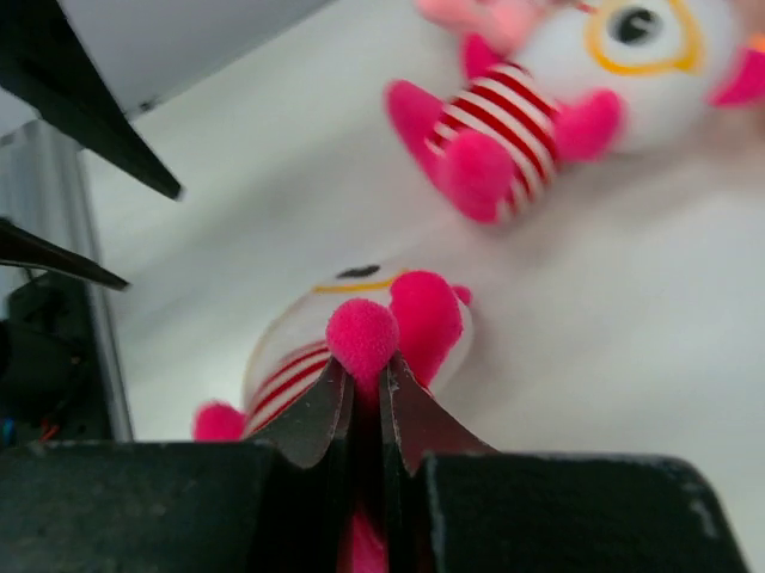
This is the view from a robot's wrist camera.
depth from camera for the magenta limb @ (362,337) approximately 4.7 inches
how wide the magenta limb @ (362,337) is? approximately 0.7 inches
